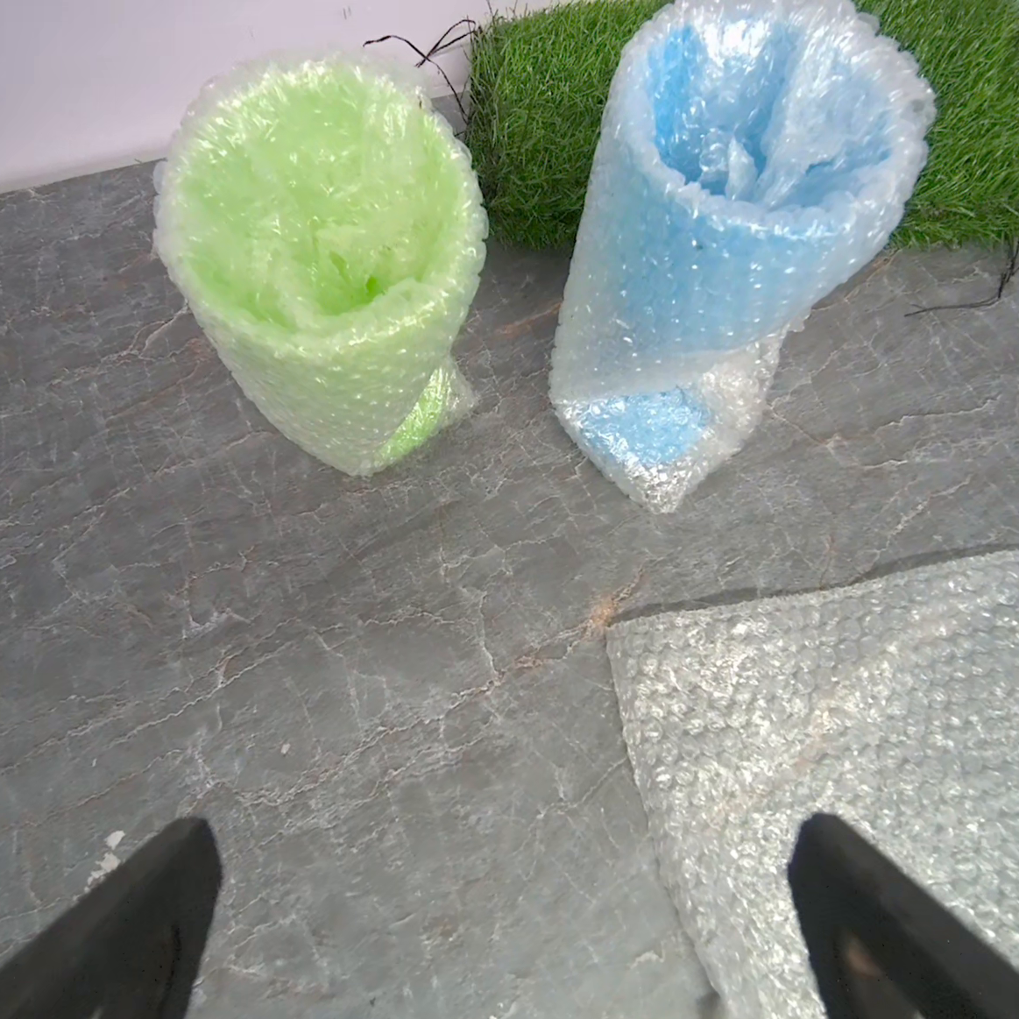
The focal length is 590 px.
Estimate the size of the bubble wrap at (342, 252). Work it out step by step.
Physical span ≈ 18.7 cm
Opposite edges: (230, 73), (449, 422)
Span in the image = √((449 - 230)² + (422 - 73)²) = 412 px
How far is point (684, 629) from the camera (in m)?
0.30
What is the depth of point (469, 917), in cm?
26.4
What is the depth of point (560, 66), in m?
0.35
